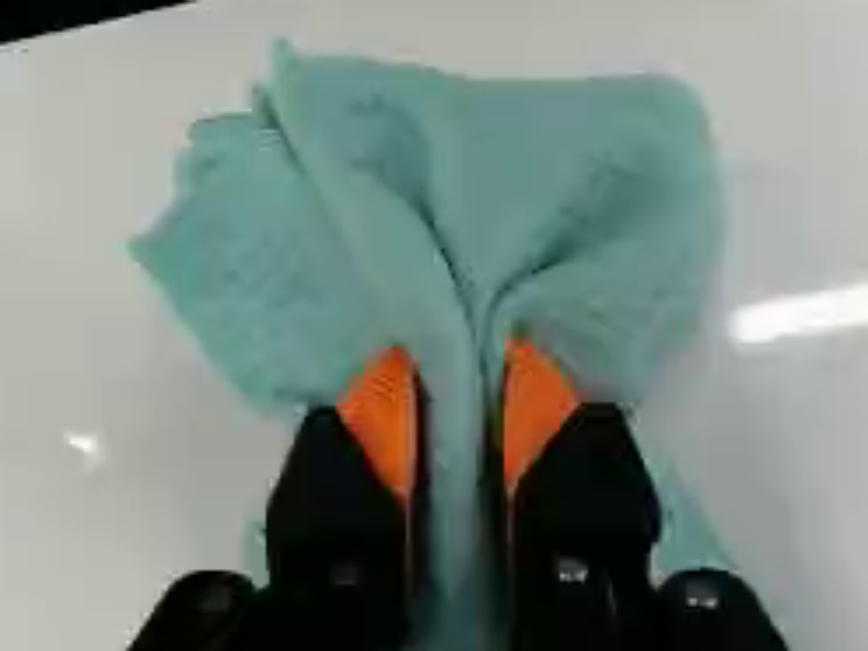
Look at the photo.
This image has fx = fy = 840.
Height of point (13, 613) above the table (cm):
0
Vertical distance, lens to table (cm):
25
